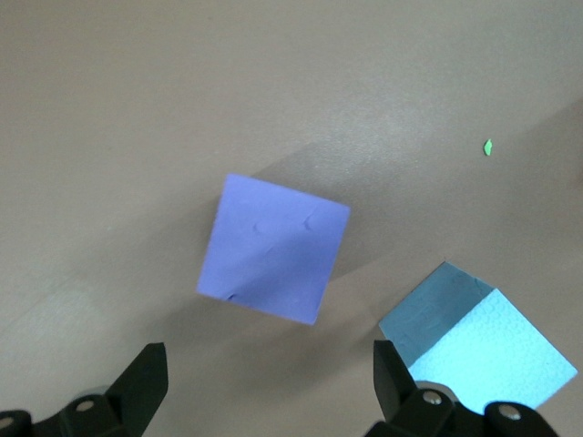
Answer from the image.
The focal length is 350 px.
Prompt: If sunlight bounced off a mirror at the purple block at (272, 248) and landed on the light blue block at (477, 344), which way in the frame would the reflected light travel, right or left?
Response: Right.

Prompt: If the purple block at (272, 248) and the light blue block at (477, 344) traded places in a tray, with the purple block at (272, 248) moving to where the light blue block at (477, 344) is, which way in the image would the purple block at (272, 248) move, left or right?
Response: Right.

